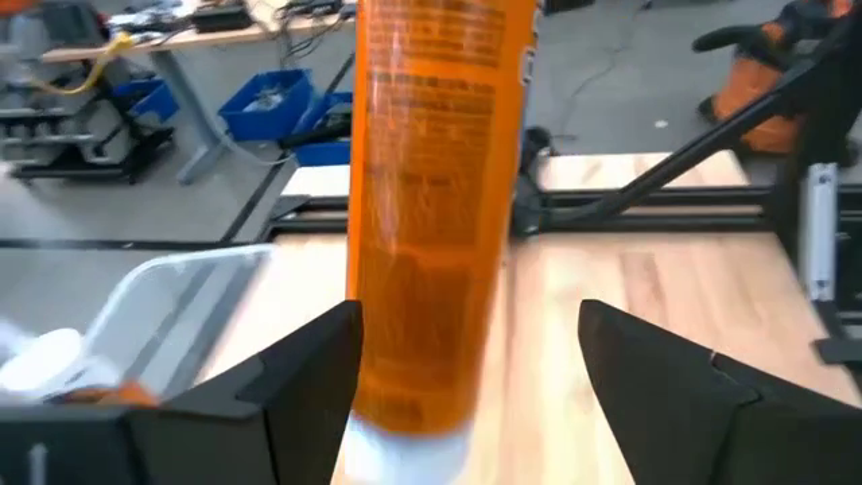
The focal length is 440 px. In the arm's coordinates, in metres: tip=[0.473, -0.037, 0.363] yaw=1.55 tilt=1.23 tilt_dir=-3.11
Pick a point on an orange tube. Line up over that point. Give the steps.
Orange tube: pixel (431, 202)
Going straight down, the gripper lands: below the image
Offset right in the image ≈ -0.007 m
Offset up in the image ≈ 0.022 m
Image right, in the arm's axes = (cos(yaw), sin(yaw)) = (cos(1.55), sin(1.55)) = (0.021, 1.000)
Image up, in the arm's axes = (-sin(yaw), cos(yaw)) = (-1.000, 0.021)
Move = offset right · image right + offset up · image up = -0.007 · (0.021, 1.000) + 0.022 · (-1.000, 0.021) = (-0.022, -0.007) m
Goal = tip + move = (0.473, -0.037) + (-0.022, -0.007) = (0.451, -0.044) m
Length of the move = √((-0.022)² + (-0.007)²) = 0.023 m
Already lined up (within 0.02 m)? 0.023 ≥ 0.02, so no
